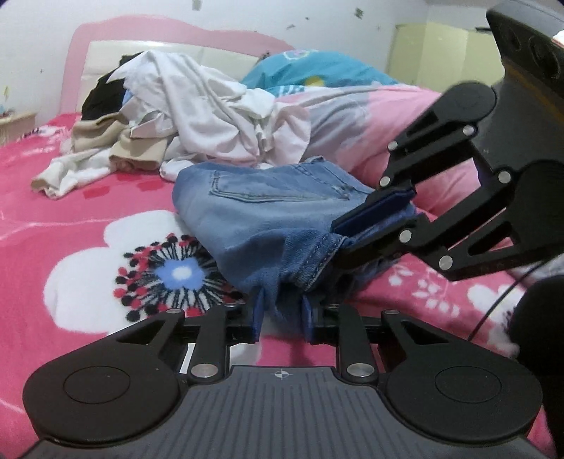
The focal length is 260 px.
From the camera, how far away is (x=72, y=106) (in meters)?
0.880

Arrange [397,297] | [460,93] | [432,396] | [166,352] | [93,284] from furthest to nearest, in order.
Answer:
[397,297] → [93,284] → [460,93] → [166,352] → [432,396]

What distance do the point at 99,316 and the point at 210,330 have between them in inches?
4.79

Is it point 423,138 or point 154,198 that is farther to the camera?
point 154,198

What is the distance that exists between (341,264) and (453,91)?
0.451 ft

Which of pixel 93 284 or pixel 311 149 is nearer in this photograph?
pixel 93 284

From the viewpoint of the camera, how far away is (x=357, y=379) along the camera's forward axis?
0.188 ft

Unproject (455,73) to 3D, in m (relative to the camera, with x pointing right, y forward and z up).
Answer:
(1.165, 1.256, 1.068)

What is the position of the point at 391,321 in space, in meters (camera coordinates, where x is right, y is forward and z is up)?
(0.039, 0.085, -0.032)

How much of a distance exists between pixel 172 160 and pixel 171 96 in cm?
12.0

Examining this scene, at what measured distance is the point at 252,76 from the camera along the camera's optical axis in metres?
0.764

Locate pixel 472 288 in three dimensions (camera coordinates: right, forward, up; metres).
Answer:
(0.248, 0.277, -0.073)

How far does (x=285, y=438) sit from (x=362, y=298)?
0.659ft

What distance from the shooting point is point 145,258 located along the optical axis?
21.4 cm

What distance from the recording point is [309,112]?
54.6 centimetres

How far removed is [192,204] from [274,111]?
1.356 feet

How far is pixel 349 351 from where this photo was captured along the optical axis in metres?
0.070

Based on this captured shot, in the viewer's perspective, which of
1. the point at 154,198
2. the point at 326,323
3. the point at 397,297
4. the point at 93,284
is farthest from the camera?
the point at 154,198

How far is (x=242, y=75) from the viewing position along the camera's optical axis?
4.164 feet

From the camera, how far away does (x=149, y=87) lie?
38.4cm

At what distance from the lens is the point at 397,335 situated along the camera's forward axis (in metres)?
0.075

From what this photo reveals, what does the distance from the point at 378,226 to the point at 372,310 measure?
9.6 centimetres
